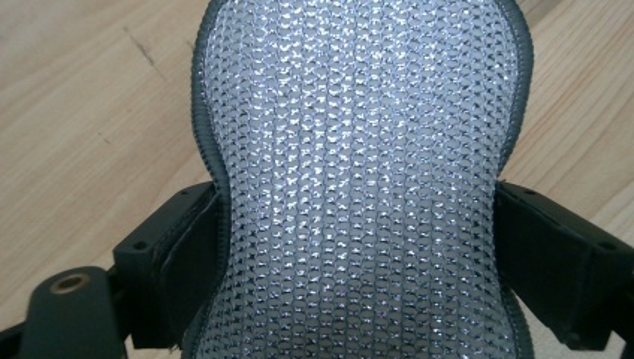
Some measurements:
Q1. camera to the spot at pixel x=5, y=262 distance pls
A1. That's 16.1 centimeters.

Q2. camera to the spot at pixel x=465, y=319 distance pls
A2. That's 8.0 centimeters.

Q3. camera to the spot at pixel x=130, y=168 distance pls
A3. That's 16.1 centimeters.

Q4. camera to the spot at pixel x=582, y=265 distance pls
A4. That's 6.2 centimeters.

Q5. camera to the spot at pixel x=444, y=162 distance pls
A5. That's 8.1 centimeters.

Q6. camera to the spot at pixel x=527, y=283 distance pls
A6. That's 7.6 centimeters.

